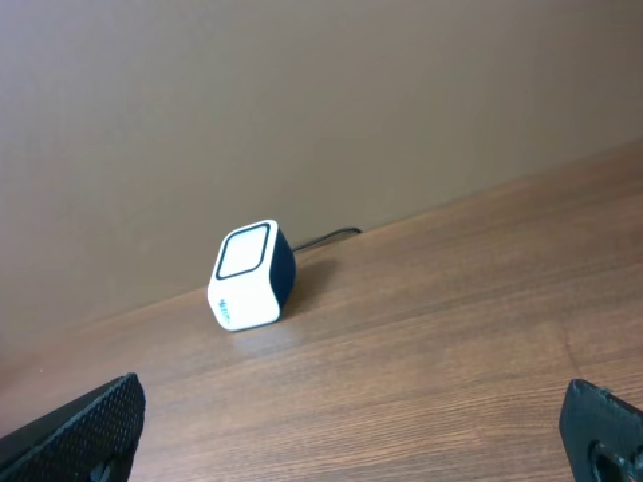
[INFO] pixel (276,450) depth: 34.7 cm
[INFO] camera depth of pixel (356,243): 62.1 cm
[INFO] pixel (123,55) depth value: 57.2 cm
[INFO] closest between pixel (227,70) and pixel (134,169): Pixel (227,70)
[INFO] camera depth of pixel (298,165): 61.0 cm
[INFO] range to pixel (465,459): 26.8 cm
